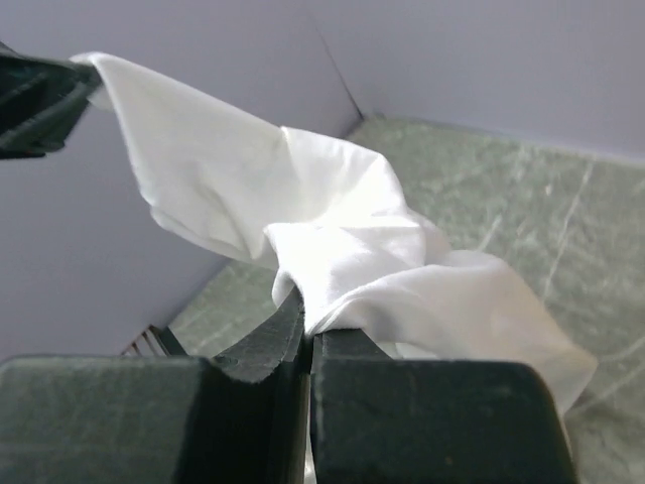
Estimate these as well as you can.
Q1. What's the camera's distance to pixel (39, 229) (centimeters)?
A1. Roughly 67.3 centimeters.

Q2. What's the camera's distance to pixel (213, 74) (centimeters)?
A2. Roughly 77.1 centimeters.

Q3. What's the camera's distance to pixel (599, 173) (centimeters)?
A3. Roughly 62.2 centimeters.

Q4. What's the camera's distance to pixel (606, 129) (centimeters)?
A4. Roughly 61.6 centimeters.

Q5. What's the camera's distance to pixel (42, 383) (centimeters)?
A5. Roughly 3.3 centimeters.

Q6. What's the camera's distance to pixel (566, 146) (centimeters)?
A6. Roughly 68.1 centimeters.

